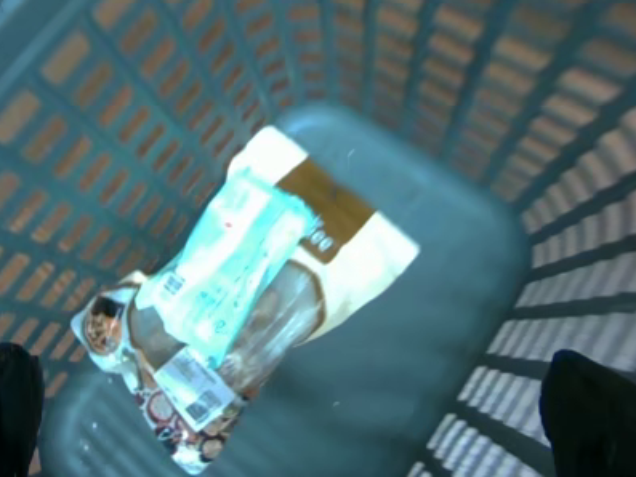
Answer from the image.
The side-to-side move that centers the gripper on the green packet is 2 inches left.
From the lens, the green packet is about 13 inches away.
